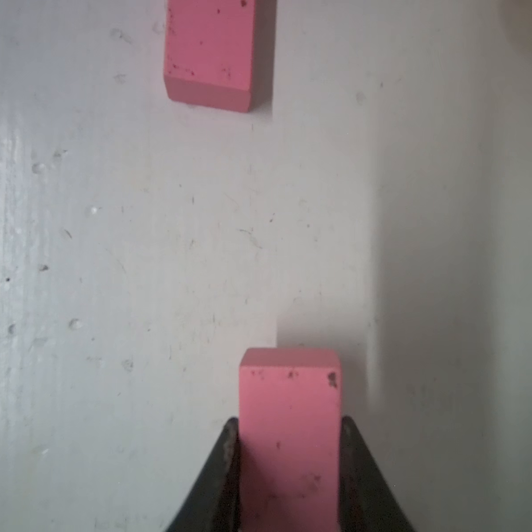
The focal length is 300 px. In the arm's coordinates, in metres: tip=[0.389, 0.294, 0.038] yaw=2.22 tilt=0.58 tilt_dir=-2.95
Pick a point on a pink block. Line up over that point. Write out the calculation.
Pink block: at (290, 381)
Spot straight below the gripper: (291, 433)
Offset right in the picture ≈ -0.004 m
Offset up in the picture ≈ 0.019 m
Picture right, in the arm's axes = (cos(yaw), sin(yaw)) = (cos(2.22), sin(2.22)) = (-0.605, 0.797)
Picture up, in the arm's axes = (-sin(yaw), cos(yaw)) = (-0.797, -0.605)
Move = offset right · picture right + offset up · picture up = -0.004 · (-0.605, 0.797) + 0.019 · (-0.797, -0.605) = (-0.013, -0.015) m
Goal = tip + move = (0.389, 0.294) + (-0.013, -0.015) = (0.376, 0.279) m
Distance to move = √((-0.013)² + (-0.015)²) = 0.01985 m
Already lined up (within 0.02 m)? 0.01985 < 0.02, so yes
